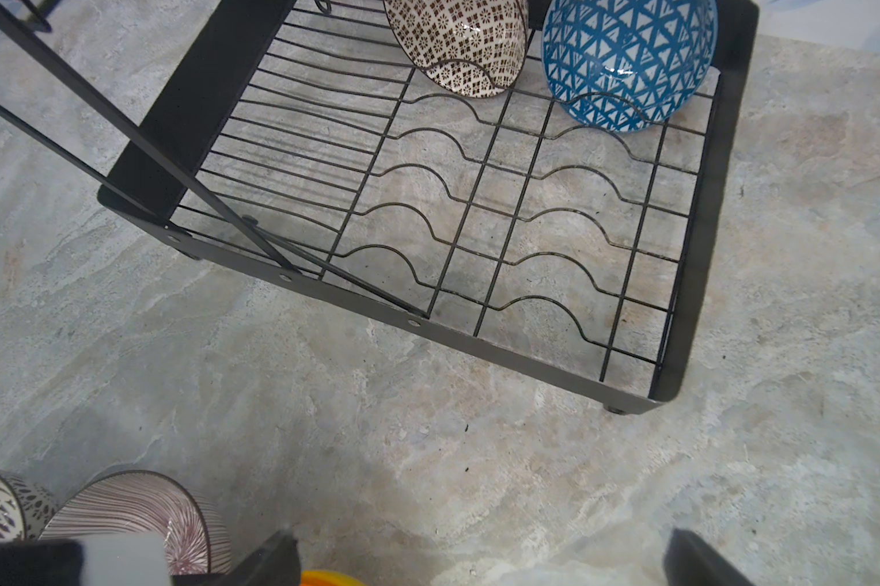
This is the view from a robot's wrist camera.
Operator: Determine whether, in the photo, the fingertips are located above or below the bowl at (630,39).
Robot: In the photo, the fingertips are below the bowl at (630,39).
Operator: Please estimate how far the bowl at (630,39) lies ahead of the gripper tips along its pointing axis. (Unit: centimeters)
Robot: Roughly 30.2 centimeters.
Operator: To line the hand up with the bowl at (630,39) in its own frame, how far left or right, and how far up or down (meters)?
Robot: The gripper should go 0.118 meters right and 0.142 meters up.
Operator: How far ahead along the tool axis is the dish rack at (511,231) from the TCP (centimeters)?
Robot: The dish rack at (511,231) is 23.9 centimeters ahead.
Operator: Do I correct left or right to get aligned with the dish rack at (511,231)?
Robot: Right.
